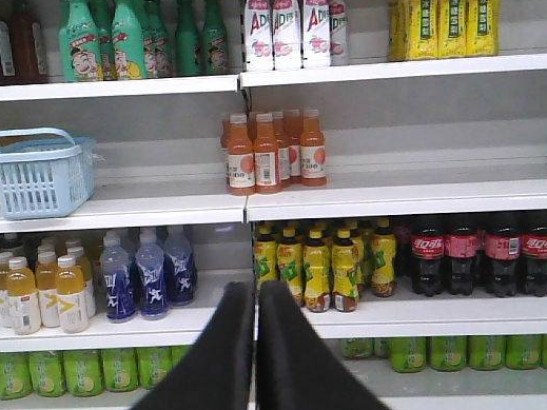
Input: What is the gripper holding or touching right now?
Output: Nothing
Input: Identify the one closer to the camera: the shelf at pixel x=448, y=314 or point x=487, y=145. Return JSON.
Output: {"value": "shelf at pixel x=448, y=314"}
Input: I'd like the distance from the camera to point x=26, y=259. [meters] Return JSON.
Output: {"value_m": 1.31}
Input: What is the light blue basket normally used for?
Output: It is used for holding and carrying items.
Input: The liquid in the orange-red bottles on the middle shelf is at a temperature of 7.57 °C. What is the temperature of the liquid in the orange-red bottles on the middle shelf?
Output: 7.57 °C
Input: Which is the closer of the two, point x=424, y=194 or point x=372, y=25? Return JSON.
Output: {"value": "point x=424, y=194"}
Input: Give me the range from the camera to the coke bottles at pixel x=480, y=253. [meters] Return JSON.
Output: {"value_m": 1.37}
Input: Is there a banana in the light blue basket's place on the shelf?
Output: No
